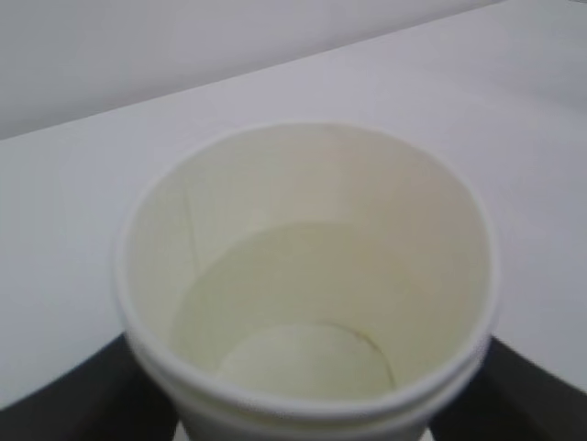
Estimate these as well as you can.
1. Lateral offset, tool tip to the cup in inches?
Right by 0.5 inches.
2. Forward distance along the gripper's pointing direction, fingertips to the cup in inches?
0.6 inches.
3. vertical distance from gripper axis to the cup (gripper frame) in inches?
Up by 0.9 inches.
